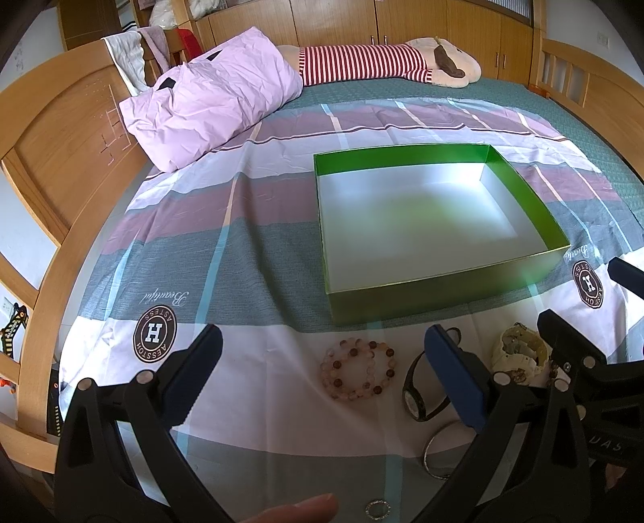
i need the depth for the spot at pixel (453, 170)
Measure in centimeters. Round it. 33 cm or so.
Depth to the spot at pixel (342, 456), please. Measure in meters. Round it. 0.16 m from the camera.
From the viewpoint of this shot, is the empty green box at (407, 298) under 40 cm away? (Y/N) Y
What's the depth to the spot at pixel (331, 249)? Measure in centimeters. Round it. Approximately 30 cm.
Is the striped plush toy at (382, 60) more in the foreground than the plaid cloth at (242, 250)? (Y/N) N
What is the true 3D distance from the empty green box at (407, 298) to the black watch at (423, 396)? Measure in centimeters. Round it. Close to 10 cm.
